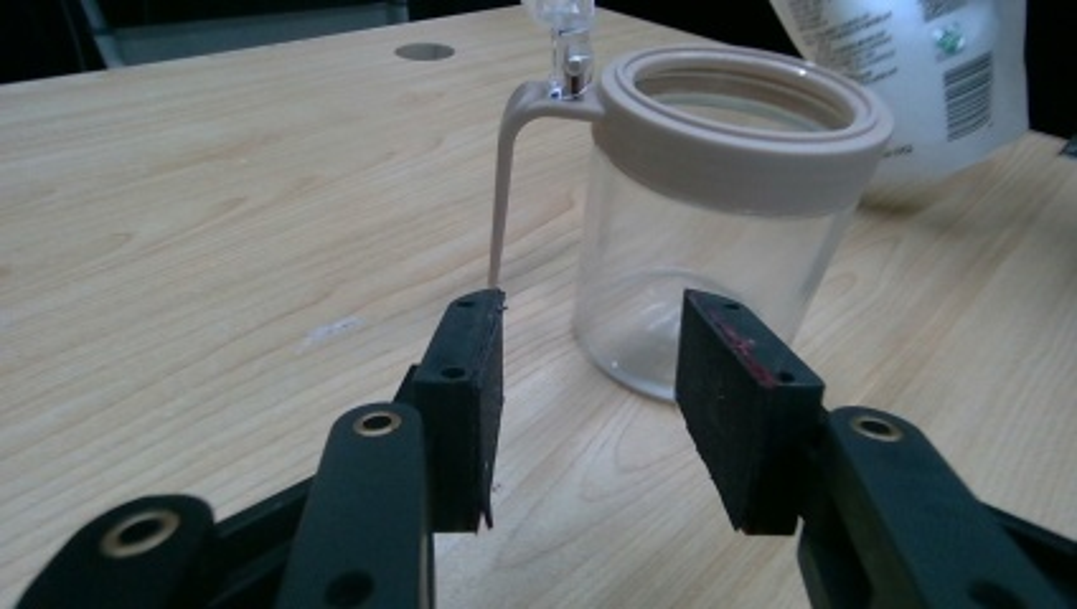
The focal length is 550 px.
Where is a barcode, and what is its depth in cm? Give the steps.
Pixel: (966, 82)
Endpoints: (967, 63), (973, 131)
Apparent span = √((973 − 967)² + (131 − 63)²) = 68 px
Physical span ≈ 3.1 cm
Distance from the camera = focal length × physical span / apparent span = 550 × 3.1 / 68 = 25.1 cm
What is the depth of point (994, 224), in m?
0.29
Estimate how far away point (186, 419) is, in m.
0.17
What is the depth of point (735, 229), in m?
0.14
